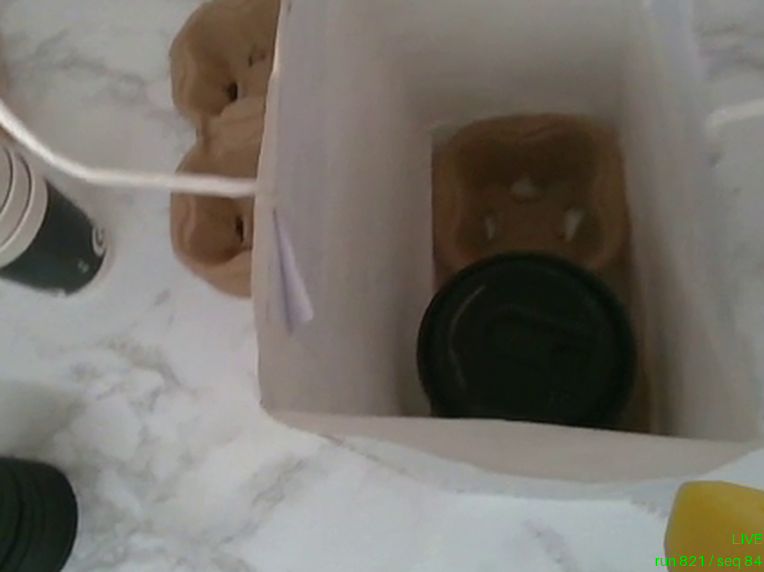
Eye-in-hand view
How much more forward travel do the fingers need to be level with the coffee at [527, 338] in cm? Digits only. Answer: 18.1
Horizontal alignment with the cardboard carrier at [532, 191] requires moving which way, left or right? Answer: right
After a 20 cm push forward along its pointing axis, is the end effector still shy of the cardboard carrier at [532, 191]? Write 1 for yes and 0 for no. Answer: 1
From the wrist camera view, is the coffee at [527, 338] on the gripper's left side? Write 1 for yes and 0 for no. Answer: 0
